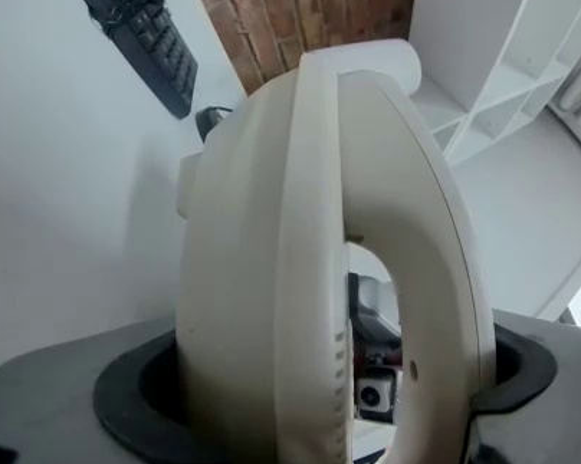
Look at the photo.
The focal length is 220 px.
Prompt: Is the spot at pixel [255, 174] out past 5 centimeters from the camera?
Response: Yes

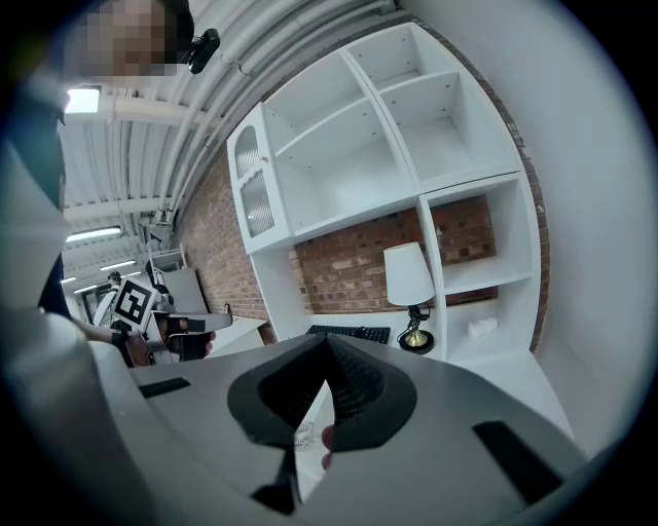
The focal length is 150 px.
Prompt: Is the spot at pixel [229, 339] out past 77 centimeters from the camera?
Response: Yes

